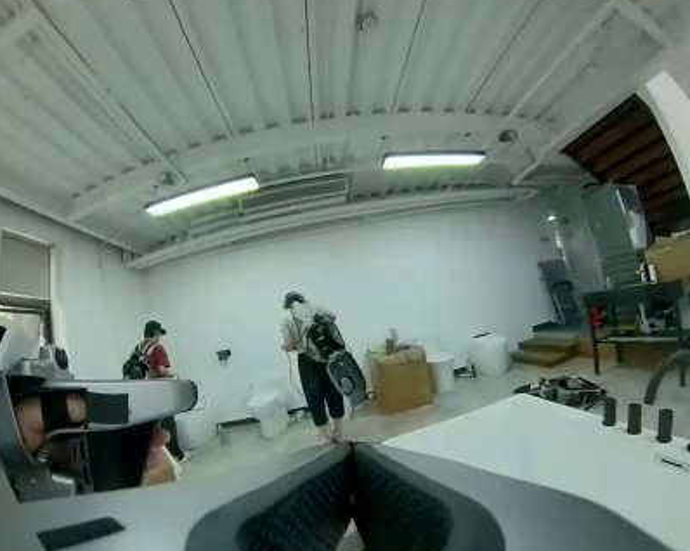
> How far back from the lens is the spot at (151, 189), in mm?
approx. 2443 mm
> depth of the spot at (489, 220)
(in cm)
approx. 393.6 cm
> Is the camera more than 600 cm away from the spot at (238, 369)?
no
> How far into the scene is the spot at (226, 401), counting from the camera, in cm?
approx. 320.0 cm
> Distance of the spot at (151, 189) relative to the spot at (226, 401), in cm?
approx. 278.5 cm
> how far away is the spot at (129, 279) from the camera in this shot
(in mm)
approx. 3160 mm
